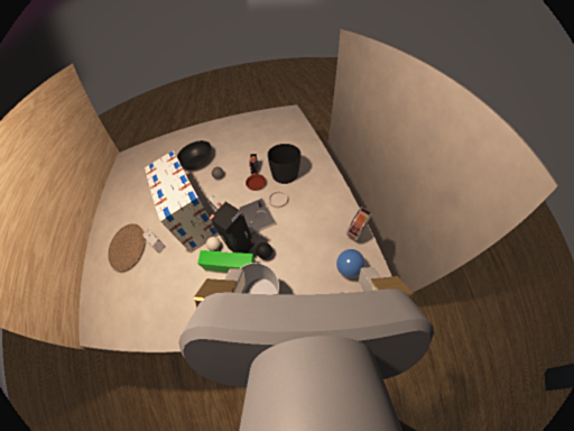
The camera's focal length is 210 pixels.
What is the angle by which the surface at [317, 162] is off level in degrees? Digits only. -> 0
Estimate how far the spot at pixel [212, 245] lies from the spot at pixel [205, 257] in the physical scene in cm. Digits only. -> 4.4
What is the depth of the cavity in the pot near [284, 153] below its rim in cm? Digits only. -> 8.7
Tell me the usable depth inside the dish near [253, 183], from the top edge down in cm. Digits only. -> 0.9
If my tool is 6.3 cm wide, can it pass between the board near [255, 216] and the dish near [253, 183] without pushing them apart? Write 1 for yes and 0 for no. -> 0
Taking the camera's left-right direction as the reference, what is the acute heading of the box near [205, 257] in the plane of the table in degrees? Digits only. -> 3
